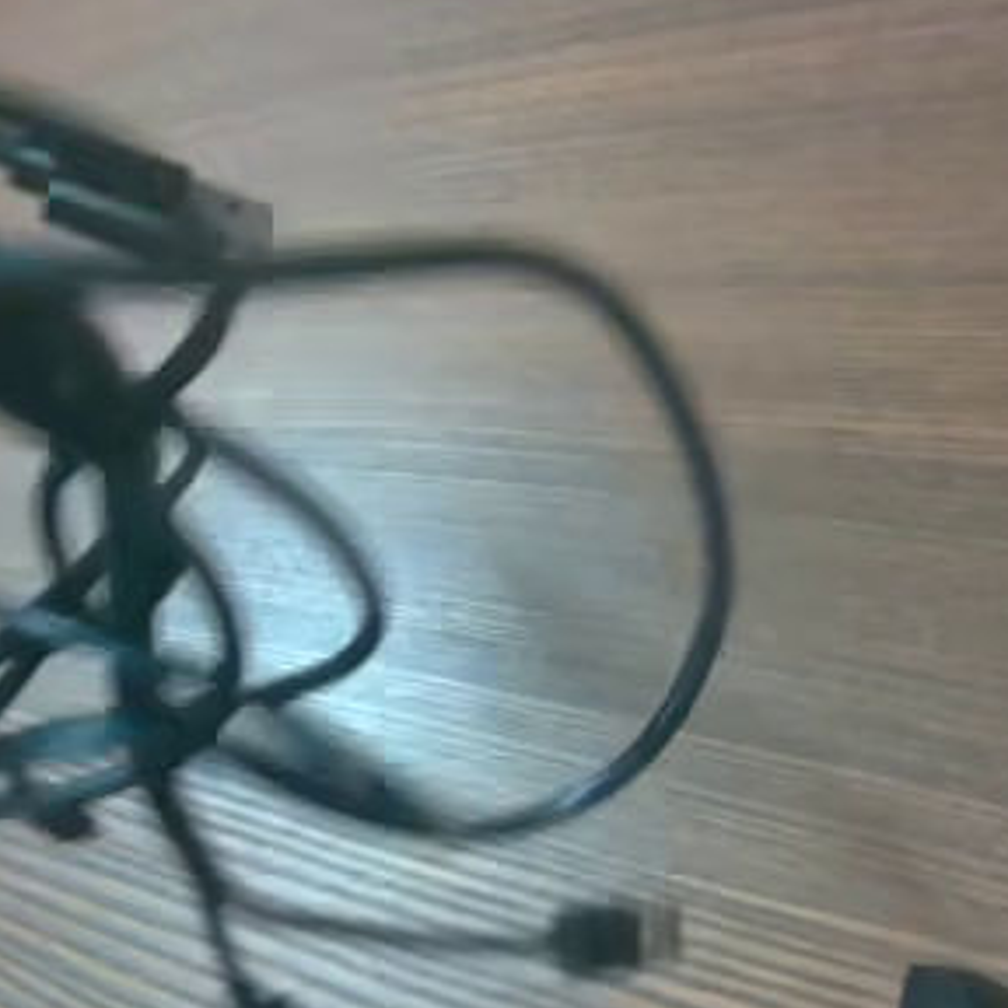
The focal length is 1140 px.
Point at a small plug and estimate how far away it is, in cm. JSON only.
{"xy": [614, 939], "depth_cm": 28.7}
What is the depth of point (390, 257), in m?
0.405
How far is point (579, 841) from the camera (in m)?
0.301
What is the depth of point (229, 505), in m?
0.405
